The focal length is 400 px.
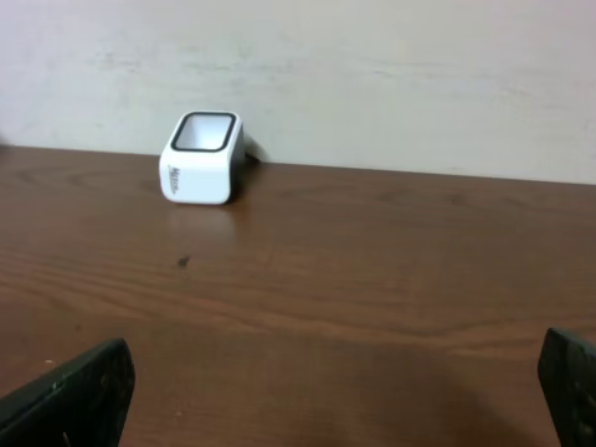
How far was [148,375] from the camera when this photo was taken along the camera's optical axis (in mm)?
298

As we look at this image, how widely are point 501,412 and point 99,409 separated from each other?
0.857 ft

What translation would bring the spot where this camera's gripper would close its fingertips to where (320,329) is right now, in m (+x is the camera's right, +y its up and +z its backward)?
(0.012, -0.052, -0.235)

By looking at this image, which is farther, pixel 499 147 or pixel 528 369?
pixel 499 147

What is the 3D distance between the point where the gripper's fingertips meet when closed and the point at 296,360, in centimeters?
22.0

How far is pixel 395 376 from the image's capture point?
0.941 ft

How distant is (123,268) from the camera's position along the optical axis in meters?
0.409

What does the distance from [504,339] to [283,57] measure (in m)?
0.433

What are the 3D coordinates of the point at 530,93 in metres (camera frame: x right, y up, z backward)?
(0.298, 0.166, -0.491)

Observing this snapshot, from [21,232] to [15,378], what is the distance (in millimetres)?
225

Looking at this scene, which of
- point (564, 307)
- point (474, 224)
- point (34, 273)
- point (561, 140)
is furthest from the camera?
point (561, 140)

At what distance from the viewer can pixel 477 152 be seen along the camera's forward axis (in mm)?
544

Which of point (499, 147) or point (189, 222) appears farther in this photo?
point (499, 147)

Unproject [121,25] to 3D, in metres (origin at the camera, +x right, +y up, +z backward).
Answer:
(-0.243, 0.274, -0.571)

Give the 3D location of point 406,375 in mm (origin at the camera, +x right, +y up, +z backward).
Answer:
(79, -111, -287)

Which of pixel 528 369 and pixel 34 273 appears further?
pixel 34 273

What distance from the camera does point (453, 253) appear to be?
16.11 inches

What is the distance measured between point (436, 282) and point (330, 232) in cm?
13.1

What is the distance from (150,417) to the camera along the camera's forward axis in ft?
0.883

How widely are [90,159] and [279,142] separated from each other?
0.990ft

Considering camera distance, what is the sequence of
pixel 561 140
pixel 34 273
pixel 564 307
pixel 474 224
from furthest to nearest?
pixel 561 140, pixel 474 224, pixel 34 273, pixel 564 307

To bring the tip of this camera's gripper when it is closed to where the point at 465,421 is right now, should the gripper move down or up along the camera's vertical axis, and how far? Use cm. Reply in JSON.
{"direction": "down", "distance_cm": 9.5}

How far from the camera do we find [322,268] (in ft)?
1.303

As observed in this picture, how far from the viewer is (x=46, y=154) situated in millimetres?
677

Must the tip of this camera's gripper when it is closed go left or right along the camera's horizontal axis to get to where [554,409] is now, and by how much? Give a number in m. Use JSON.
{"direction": "right", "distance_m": 0.050}

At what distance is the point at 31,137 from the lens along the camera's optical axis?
0.702 m

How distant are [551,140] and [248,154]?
43.1 centimetres
